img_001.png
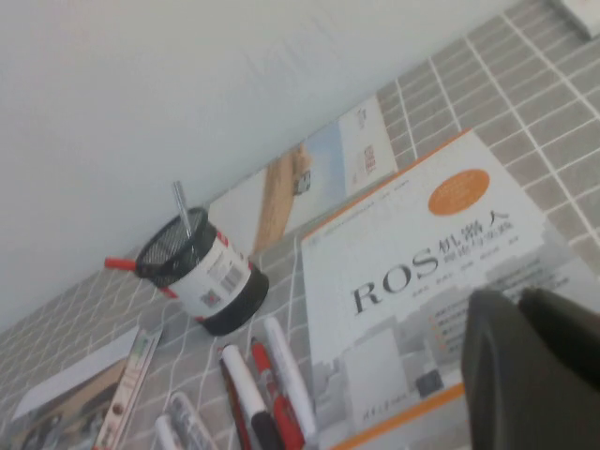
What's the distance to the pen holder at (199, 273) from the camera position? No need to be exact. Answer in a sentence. The camera depth at the pen holder at (199, 273) is 514 millimetres.
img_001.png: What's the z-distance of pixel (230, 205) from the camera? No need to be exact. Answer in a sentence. From the lens, pixel (230, 205) is about 772 millimetres away.
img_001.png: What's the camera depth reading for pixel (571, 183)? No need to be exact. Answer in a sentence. Looking through the camera, pixel (571, 183) is about 393 millimetres away.
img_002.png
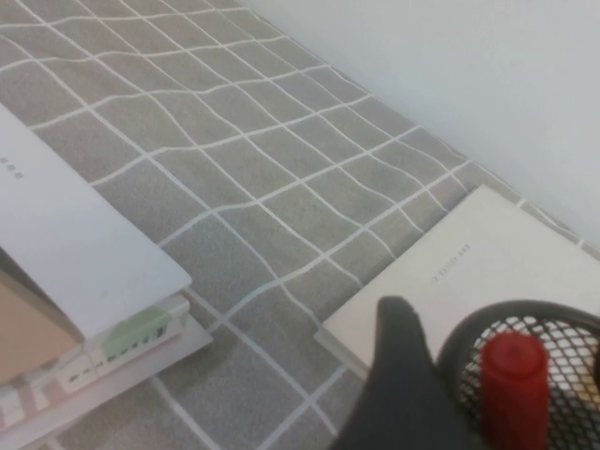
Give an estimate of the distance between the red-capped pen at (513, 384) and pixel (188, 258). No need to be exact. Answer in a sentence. The distance separating the red-capped pen at (513, 384) and pixel (188, 258) is roughly 184 millimetres.
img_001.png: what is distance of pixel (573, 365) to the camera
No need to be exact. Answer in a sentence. The camera is separated from pixel (573, 365) by 88 millimetres.
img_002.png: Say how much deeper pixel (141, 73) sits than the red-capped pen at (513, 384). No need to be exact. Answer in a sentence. Relative to the red-capped pen at (513, 384), pixel (141, 73) is further back by 268 millimetres.
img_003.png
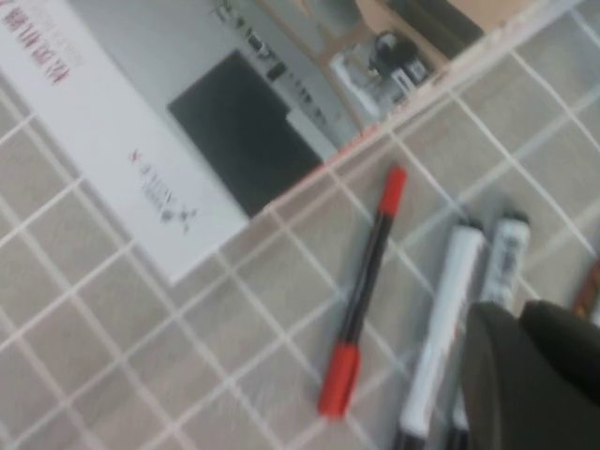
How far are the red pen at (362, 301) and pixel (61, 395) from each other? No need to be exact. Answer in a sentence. Pixel (61, 395) lies at a distance from the red pen at (362, 301) of about 172 millimetres.
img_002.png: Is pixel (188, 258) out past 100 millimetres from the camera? yes
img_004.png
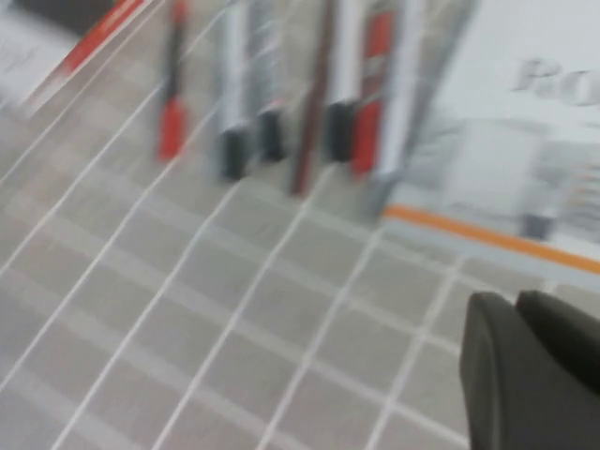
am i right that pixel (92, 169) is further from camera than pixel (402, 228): yes
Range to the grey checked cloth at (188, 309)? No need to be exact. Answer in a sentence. The distance from the camera to the grey checked cloth at (188, 309) comes out to 323 millimetres.
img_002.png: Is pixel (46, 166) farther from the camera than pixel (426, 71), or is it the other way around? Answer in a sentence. Of pixel (46, 166) and pixel (426, 71), the more remote from the camera is pixel (426, 71).
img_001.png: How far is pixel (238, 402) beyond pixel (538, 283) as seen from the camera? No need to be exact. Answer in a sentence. From the camera, pixel (238, 402) is more distant than pixel (538, 283) by 124 millimetres.
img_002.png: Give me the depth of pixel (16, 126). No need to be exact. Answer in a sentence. Pixel (16, 126) has a depth from the camera of 243 millimetres.
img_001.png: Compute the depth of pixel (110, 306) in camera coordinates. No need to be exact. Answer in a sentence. From the lens, pixel (110, 306) is about 785 millimetres away.
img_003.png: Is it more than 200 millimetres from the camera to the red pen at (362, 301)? yes
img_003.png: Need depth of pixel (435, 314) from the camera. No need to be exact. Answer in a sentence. Seen from the camera, pixel (435, 314) lies at a depth of 289 millimetres.
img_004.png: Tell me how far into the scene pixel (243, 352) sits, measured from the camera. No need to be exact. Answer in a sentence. From where the picture was taken, pixel (243, 352) is about 307 millimetres away.
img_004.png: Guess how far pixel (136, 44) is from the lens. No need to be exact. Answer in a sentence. The image puts pixel (136, 44) at a depth of 433 millimetres.
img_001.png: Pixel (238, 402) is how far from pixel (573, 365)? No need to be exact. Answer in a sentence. distance from pixel (573, 365) to pixel (238, 402) is roughly 392 millimetres
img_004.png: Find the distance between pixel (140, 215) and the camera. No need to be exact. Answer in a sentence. Pixel (140, 215) lies at roughly 357 millimetres from the camera.
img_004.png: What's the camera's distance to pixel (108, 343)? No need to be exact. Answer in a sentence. The estimated depth of pixel (108, 343) from the camera is 319 millimetres.
